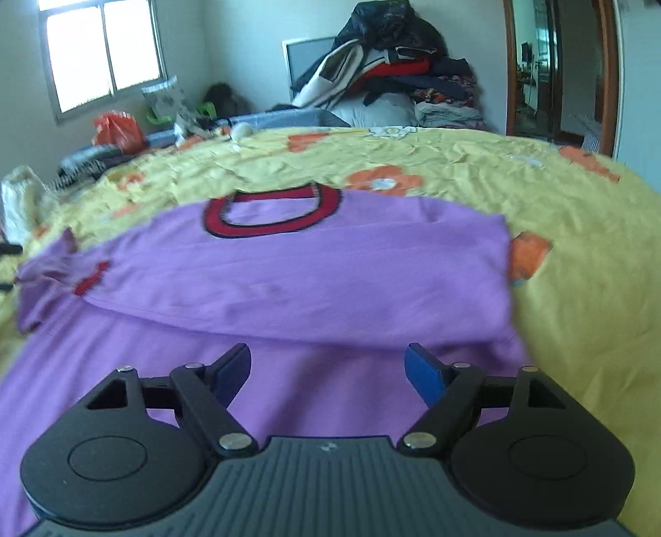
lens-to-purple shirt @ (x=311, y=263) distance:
26 cm
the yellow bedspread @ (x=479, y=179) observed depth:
36 cm
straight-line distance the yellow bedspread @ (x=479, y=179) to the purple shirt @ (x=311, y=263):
26 cm
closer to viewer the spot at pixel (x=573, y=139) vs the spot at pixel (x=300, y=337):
the spot at pixel (x=300, y=337)
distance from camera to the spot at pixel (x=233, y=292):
24 cm
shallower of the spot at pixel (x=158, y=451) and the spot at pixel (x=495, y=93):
the spot at pixel (x=158, y=451)
